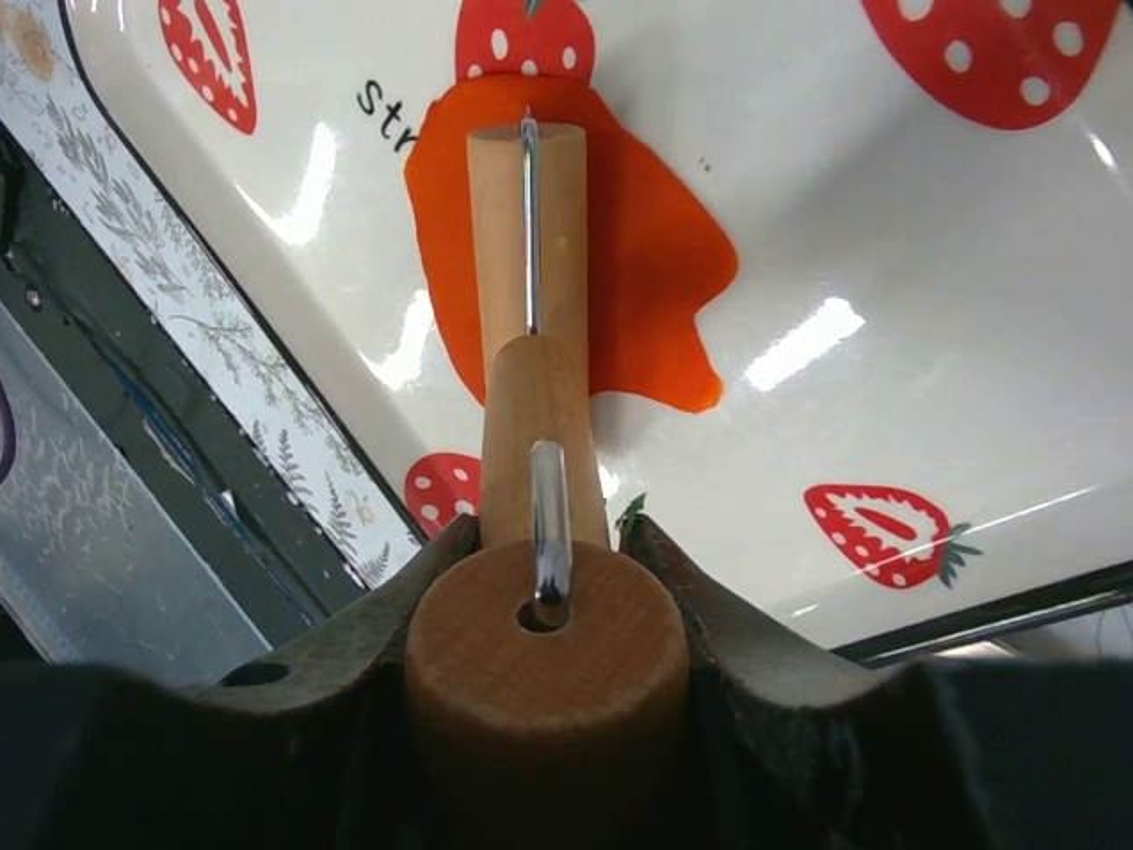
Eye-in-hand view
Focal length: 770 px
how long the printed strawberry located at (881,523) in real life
0.043 m
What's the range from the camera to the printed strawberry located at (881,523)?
0.212 m
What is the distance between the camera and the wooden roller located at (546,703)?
0.076 m
